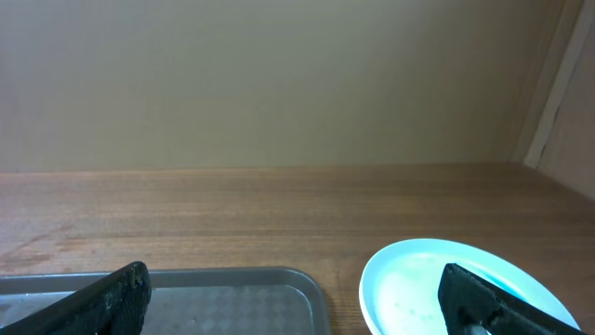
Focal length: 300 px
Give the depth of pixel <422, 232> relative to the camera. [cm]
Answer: ~43.4 cm.
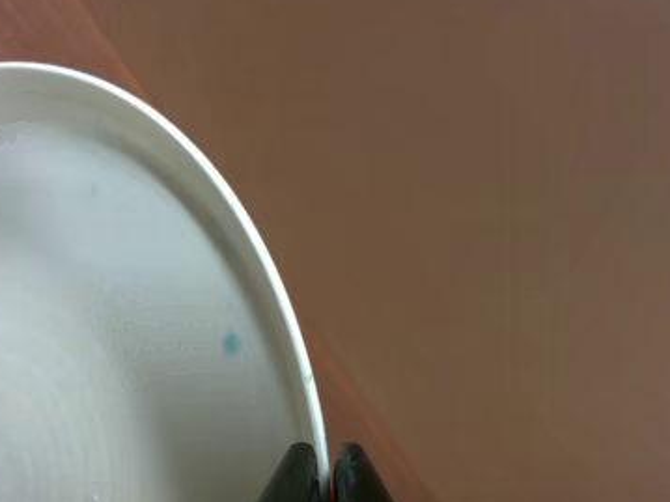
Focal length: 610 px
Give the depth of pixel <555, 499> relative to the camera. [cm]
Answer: ~70.7 cm.
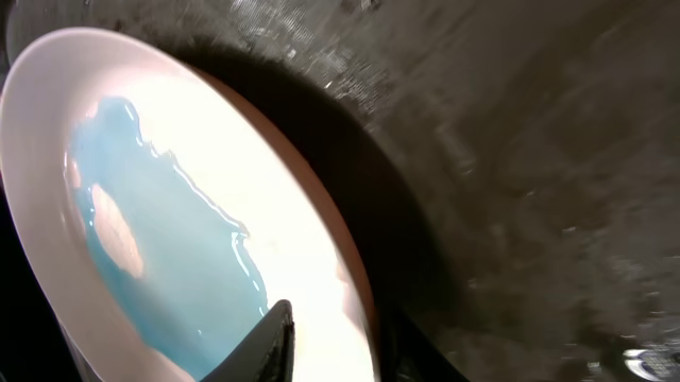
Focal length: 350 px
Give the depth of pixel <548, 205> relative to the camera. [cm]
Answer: ~7.5 cm.
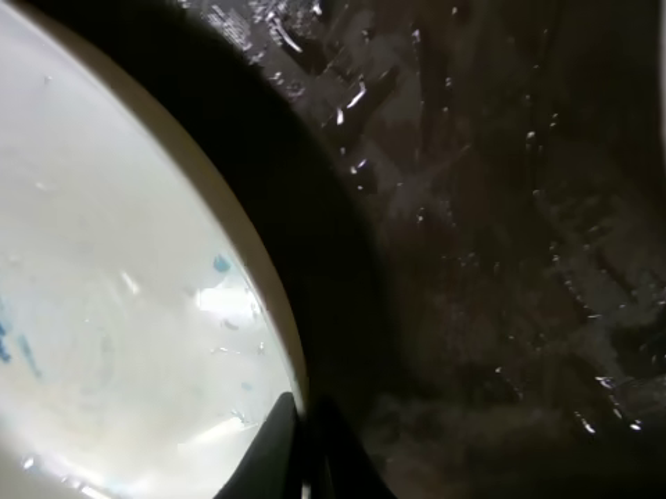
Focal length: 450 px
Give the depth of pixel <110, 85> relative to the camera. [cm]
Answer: ~8.6 cm.
